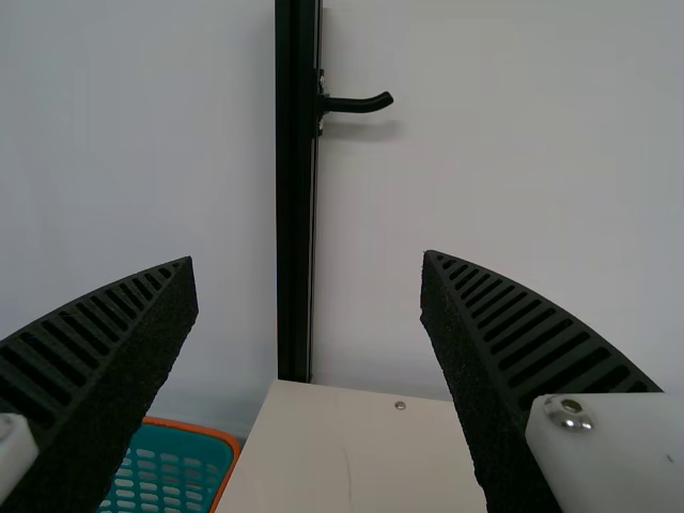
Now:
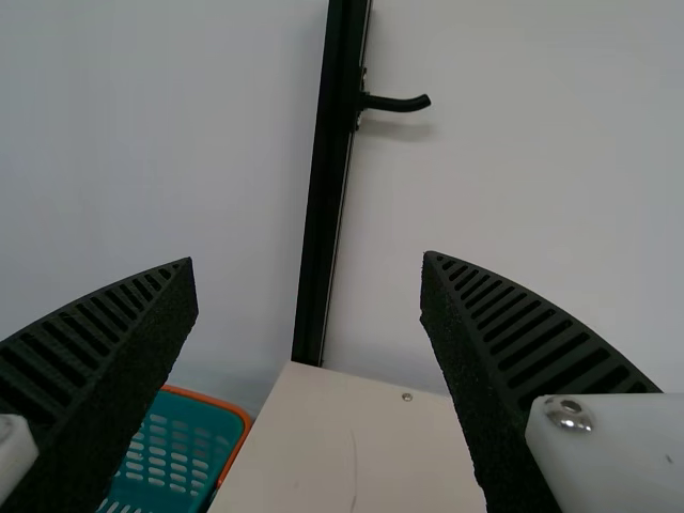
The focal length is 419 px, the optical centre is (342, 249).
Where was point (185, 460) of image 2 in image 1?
[178, 492]
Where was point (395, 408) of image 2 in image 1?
[389, 418]
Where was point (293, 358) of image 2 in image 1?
[279, 376]
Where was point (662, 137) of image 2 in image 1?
[632, 114]
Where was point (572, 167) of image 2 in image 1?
[544, 152]
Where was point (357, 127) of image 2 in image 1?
[320, 132]
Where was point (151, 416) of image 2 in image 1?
[138, 451]
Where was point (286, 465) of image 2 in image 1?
[278, 492]
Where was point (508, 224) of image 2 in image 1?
[485, 217]
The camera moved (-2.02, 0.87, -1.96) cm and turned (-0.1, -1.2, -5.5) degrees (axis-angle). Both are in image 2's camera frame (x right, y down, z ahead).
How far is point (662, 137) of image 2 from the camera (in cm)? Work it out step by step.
Same point in image 1: (632, 114)
Lens distortion: small
Corrected for the turn = (632, 114) rotated by (0.1, 1.2, 5.5) degrees = (657, 140)
Disparity in x = 657 − 662 = -5 px, too small to triangulate
Depth ≈ 46.8 cm
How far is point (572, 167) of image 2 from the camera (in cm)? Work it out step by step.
Same point in image 1: (544, 152)
Lens distortion: small
Corrected for the turn = (544, 152) rotated by (0.1, 1.2, 5.5) degrees = (564, 171)
Disparity in x = 564 − 572 = -8 px, too small to triangulate
Depth ≈ 49.5 cm
